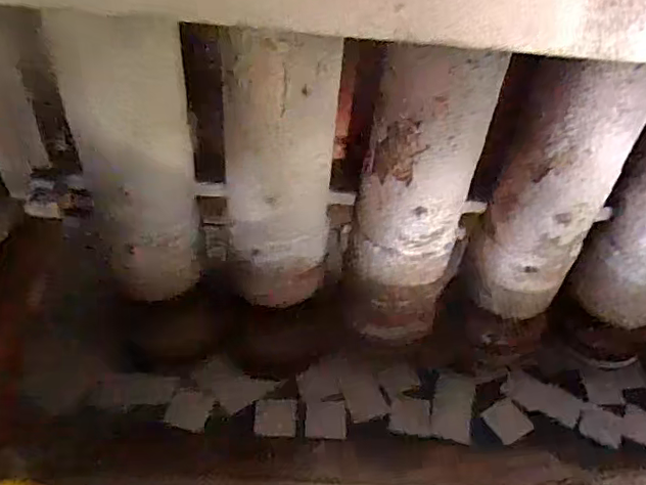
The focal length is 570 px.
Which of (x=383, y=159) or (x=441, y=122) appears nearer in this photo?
(x=441, y=122)

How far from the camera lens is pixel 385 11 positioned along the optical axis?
352mm

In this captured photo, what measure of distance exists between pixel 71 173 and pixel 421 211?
324 mm

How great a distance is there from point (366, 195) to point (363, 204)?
1.2cm

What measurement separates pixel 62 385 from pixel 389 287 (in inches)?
15.70

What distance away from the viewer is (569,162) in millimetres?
474

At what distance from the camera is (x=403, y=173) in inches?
19.18

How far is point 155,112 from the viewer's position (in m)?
0.443

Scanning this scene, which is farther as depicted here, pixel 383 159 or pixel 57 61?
pixel 383 159

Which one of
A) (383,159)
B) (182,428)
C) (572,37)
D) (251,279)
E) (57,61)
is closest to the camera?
(572,37)

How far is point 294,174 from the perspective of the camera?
1.603 ft

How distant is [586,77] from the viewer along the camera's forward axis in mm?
427

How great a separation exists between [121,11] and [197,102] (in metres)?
0.180

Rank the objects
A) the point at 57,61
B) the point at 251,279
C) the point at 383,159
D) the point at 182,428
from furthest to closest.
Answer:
the point at 182,428 → the point at 251,279 → the point at 383,159 → the point at 57,61

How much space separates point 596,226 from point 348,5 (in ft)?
1.220

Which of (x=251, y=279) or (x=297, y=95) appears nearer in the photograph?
(x=297, y=95)

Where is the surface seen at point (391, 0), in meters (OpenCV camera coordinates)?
(0.042, -0.147, 0.347)

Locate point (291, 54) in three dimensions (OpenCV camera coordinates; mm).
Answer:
(-22, -133, 406)

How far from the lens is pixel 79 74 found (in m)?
0.409

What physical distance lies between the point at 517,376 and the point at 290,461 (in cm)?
29.1

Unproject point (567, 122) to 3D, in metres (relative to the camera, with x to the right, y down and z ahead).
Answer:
(0.195, -0.096, 0.456)

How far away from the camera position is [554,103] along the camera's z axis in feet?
1.490

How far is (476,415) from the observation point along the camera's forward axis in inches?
26.56
